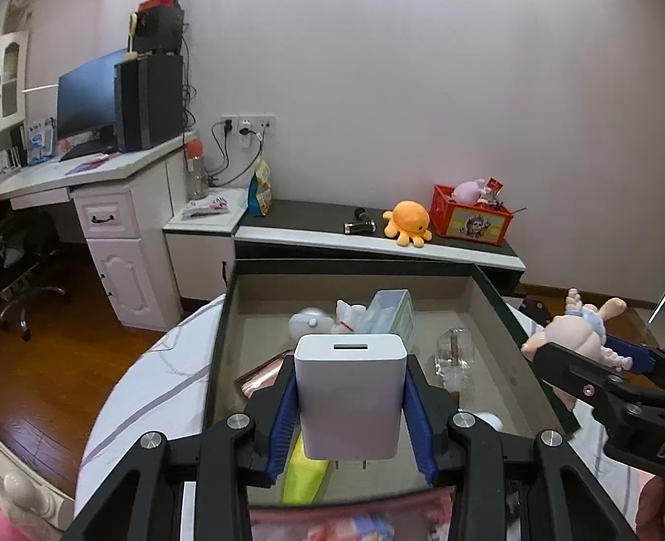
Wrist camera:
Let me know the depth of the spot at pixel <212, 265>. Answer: 111.2cm
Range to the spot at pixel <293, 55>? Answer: 98.2cm
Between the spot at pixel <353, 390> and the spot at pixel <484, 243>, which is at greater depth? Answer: the spot at pixel <484, 243>
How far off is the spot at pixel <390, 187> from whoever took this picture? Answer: 130.2cm
